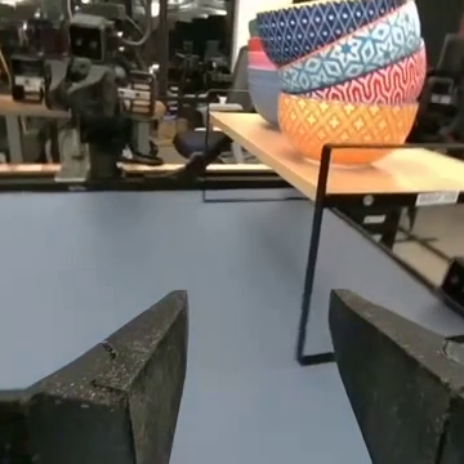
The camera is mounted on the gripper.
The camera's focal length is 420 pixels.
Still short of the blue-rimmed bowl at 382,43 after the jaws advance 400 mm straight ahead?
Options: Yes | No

No

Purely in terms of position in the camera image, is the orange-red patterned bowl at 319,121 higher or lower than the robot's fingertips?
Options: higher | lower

higher

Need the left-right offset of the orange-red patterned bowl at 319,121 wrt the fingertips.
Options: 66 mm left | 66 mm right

66 mm right

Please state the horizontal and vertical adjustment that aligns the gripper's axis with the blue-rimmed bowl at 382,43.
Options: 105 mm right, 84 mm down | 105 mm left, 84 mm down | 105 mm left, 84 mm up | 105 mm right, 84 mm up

105 mm right, 84 mm up

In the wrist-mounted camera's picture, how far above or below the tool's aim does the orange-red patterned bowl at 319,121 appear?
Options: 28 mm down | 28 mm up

28 mm up

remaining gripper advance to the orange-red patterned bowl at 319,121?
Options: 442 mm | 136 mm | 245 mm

245 mm

